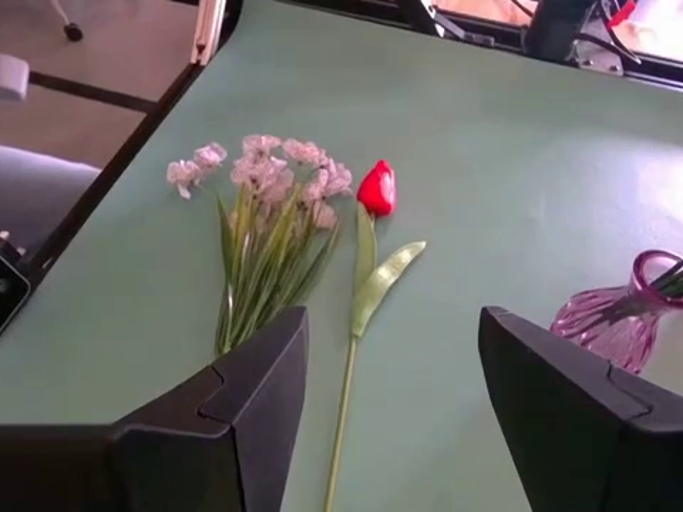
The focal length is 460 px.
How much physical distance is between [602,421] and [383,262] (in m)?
0.294

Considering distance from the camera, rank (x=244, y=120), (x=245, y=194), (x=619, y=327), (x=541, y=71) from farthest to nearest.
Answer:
(x=541, y=71), (x=244, y=120), (x=245, y=194), (x=619, y=327)

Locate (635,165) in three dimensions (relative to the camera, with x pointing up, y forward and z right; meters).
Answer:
(0.093, 0.455, 0.302)

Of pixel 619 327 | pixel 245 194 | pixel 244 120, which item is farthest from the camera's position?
pixel 244 120

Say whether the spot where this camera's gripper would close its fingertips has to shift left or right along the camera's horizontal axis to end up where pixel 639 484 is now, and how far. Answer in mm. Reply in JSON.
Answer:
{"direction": "right", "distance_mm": 21}

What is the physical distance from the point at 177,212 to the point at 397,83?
27.9cm

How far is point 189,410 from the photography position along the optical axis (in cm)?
6.2

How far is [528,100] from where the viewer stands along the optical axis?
1.657 ft

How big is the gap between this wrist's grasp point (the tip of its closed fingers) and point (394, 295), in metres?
0.248

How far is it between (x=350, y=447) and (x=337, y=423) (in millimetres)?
17

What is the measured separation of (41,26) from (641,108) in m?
2.410

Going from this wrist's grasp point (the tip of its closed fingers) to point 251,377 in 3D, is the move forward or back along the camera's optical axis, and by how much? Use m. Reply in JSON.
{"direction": "back", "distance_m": 0.038}

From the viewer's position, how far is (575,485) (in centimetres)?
6.7

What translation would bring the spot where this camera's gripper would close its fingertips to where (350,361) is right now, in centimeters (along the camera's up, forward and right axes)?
(-5.6, 21.2, -0.9)

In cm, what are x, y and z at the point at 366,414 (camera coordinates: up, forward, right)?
(-10.4, 30.2, 1.7)

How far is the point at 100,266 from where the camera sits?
1.162 ft

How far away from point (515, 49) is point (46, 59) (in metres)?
2.050

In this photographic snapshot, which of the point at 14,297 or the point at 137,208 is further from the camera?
the point at 137,208

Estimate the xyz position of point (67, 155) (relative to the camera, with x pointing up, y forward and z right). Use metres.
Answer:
(0.346, 1.617, -0.943)

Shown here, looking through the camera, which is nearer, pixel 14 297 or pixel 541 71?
pixel 14 297

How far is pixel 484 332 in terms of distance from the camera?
102mm

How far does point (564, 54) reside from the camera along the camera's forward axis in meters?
0.523

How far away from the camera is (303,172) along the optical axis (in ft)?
1.271

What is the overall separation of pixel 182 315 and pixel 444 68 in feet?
1.310

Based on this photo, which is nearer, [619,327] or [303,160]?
[619,327]

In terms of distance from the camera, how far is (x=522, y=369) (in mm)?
82

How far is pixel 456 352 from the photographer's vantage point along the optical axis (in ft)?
1.085
